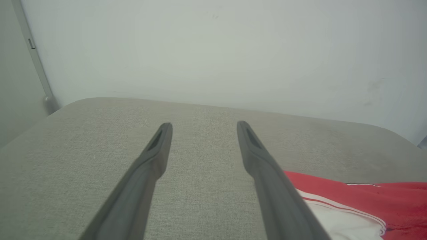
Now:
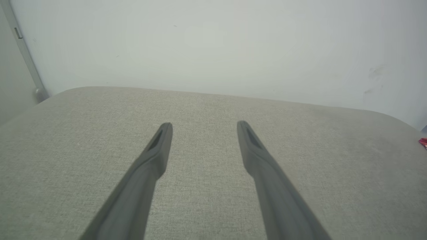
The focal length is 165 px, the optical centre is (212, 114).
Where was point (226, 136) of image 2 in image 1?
[231, 151]
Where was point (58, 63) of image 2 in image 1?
[68, 73]
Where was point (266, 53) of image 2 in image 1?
[268, 67]
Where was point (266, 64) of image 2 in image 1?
[268, 77]
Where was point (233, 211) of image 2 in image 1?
[239, 225]
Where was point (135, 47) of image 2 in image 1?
[143, 59]
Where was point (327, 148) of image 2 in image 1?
[326, 164]
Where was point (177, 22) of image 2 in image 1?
[184, 37]
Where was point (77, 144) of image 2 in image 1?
[93, 157]
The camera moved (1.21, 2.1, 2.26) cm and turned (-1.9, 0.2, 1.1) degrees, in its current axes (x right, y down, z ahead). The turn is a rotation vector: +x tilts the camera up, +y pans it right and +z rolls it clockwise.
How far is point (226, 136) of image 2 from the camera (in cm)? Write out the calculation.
Same point in image 1: (231, 151)
Lens distortion: small
With the camera's turn undone = (231, 151) rotated by (1.9, -0.2, -1.1) degrees = (231, 145)
Parallax in y = 145 − 136 = 9 px, too small to triangulate
Depth by eye ≈ 31.4 cm
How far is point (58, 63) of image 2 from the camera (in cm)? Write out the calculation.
Same point in image 1: (68, 73)
Lens distortion: too large to triangulate
Depth by eye ≈ 62.7 cm
